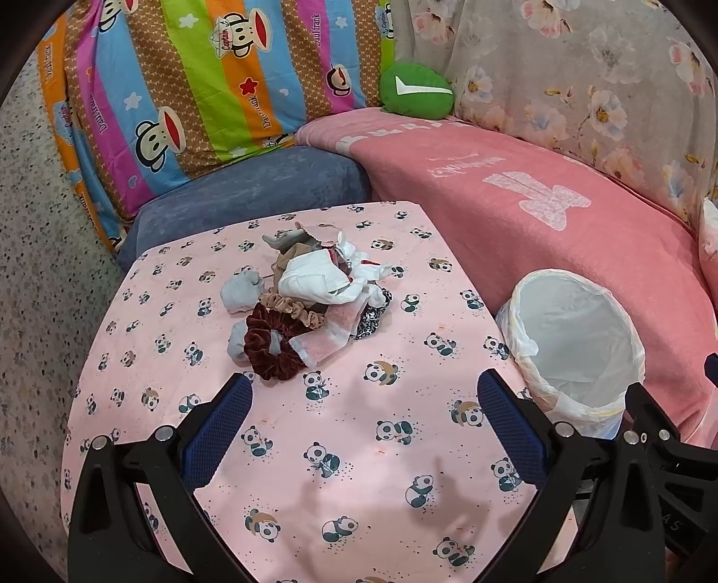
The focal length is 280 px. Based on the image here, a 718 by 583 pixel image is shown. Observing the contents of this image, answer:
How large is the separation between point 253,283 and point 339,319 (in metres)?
0.141

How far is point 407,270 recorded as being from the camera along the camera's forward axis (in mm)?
400

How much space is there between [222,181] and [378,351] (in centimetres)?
81.2

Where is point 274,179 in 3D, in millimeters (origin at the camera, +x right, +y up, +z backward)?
(-266, 335, -730)

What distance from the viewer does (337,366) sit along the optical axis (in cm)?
29.6

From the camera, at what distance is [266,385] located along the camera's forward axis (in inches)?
11.01

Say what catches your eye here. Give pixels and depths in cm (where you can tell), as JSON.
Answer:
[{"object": "dark red scrunchie", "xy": [269, 345], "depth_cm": 27.7}, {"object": "striped cartoon cover", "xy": [189, 81]}, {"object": "white bag", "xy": [579, 341], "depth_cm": 38.7}, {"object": "blue cushion", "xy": [251, 189], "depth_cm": 69.7}, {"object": "green plush", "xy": [418, 90], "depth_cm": 98.6}, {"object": "pink panda cloth", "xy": [359, 426], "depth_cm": 24.7}]

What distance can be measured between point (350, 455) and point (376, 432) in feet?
0.113

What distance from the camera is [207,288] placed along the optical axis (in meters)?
0.396

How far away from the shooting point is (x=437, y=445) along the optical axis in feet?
0.748

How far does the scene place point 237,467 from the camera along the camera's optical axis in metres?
0.213

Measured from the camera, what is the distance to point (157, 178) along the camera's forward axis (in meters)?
0.695

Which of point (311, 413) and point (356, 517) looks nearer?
point (356, 517)

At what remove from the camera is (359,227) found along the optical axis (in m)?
0.487

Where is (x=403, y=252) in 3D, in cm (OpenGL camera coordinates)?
(6.0, 6.5, -43.1)

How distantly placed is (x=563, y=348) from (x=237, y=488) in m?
0.556

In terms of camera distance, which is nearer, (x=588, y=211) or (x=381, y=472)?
(x=381, y=472)

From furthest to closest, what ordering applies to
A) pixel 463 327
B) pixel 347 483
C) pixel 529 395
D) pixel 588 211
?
1. pixel 588 211
2. pixel 463 327
3. pixel 529 395
4. pixel 347 483
